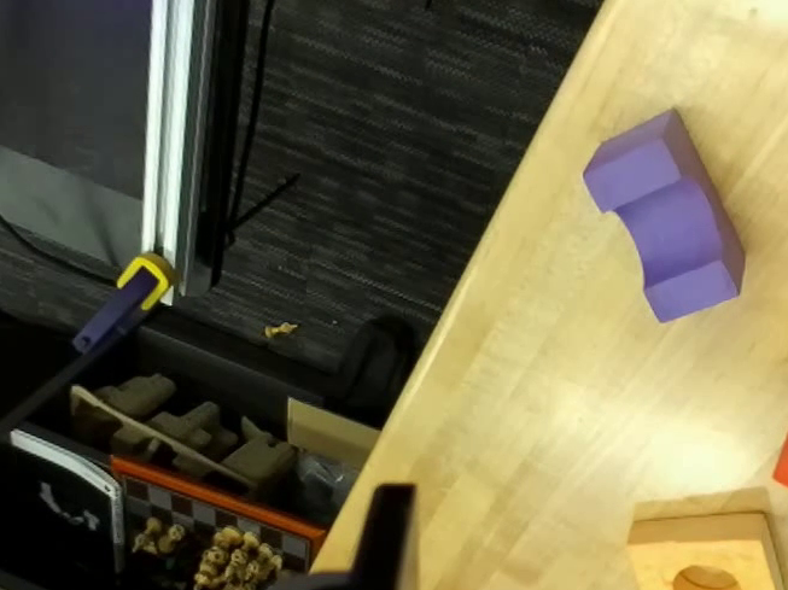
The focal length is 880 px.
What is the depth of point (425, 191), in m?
1.52
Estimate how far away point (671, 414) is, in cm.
46.5
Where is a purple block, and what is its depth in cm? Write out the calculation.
Position in the image: (647, 179)
Edge pixels: (624, 132), (710, 305)
Size in pixels = sqrt((710 - 624)**2 + (305 - 132)**2) = 193 px
Actual size ~ 8.0 cm
Distance from the camera = focal length * actual size / size in pixels = 880 * 8.0 / 193 = 36.5 cm
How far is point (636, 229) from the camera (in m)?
0.39
